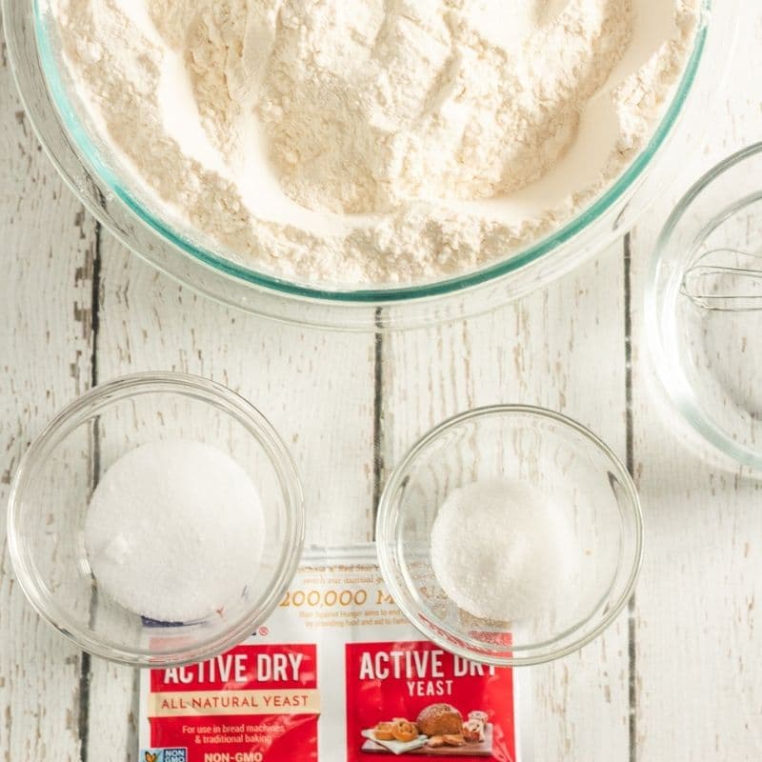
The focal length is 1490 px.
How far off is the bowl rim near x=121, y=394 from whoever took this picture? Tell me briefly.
Estimated at 46.3 centimeters.
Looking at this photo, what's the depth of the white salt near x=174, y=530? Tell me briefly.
The camera is 45.5 centimeters from the white salt near x=174, y=530.
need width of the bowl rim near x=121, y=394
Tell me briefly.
My estimate is 9.1 centimeters.
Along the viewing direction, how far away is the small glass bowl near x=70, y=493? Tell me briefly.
I'd estimate 46.8 centimeters.
